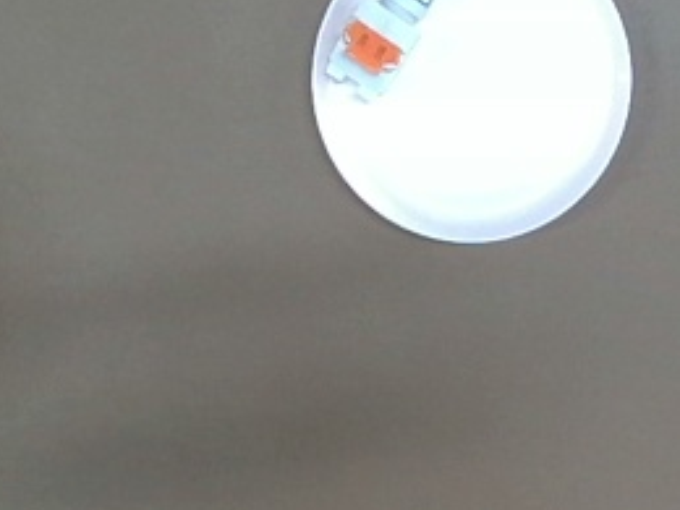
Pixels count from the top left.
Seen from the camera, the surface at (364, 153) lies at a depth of sixty-one centimetres.
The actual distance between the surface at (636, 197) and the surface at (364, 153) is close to seventeen centimetres.
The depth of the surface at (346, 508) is sixty-five centimetres.
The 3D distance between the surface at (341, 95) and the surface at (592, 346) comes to twenty-two centimetres.
